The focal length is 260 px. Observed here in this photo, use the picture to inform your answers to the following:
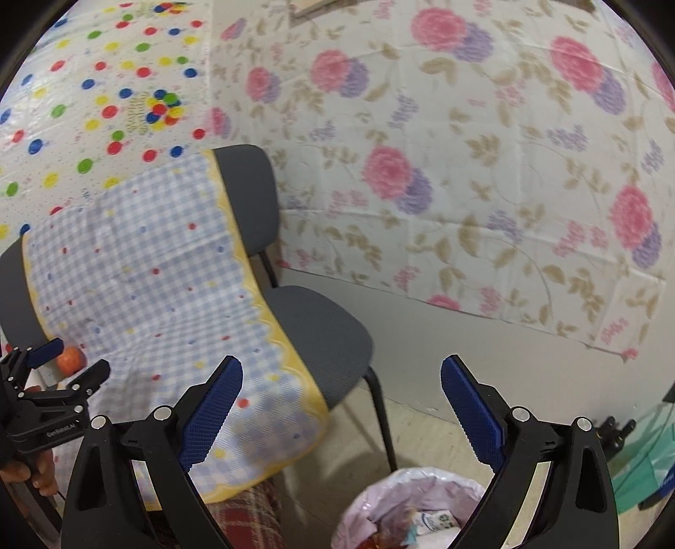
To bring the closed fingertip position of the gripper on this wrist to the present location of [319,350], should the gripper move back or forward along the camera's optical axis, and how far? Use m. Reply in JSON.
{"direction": "forward", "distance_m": 0.244}

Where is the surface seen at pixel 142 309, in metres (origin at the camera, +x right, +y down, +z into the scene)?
(-0.450, 0.048, 0.466)

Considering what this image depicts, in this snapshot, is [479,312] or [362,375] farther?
[479,312]

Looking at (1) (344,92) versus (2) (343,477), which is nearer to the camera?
(1) (344,92)

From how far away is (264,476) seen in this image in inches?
10.64

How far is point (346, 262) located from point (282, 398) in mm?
408

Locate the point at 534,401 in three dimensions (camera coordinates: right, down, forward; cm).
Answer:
(48.5, 28.4, 47.2)

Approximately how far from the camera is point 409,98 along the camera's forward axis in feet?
1.220

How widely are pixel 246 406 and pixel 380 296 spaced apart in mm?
425

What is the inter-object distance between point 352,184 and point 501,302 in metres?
0.400

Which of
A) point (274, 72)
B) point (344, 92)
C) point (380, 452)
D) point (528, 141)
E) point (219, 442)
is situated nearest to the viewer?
point (219, 442)

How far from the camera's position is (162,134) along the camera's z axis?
56.2 cm

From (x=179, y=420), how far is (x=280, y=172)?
2.243ft

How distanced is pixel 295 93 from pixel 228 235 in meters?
0.380

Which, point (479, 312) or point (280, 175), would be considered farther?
point (280, 175)

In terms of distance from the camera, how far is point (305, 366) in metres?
0.343

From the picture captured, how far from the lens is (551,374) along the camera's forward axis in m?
0.422

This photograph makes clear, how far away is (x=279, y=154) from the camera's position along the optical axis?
2.012ft

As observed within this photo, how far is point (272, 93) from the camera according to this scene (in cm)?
52.6

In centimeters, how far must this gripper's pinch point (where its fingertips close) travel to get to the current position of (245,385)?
25.2

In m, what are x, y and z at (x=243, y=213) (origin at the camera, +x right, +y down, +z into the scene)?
(-0.217, -0.166, 0.538)

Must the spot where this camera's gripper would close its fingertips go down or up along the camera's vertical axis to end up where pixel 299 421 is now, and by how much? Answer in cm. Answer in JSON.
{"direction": "down", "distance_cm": 12.7}

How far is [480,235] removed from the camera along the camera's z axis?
0.422 metres

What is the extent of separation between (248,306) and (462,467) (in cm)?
70.3

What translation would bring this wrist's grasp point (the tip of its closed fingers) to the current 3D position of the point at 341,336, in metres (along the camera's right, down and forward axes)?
(-0.001, 0.038, 0.267)

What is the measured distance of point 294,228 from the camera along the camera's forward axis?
2.305 ft

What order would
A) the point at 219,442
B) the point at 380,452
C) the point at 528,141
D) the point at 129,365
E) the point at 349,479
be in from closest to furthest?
the point at 219,442 → the point at 528,141 → the point at 129,365 → the point at 349,479 → the point at 380,452
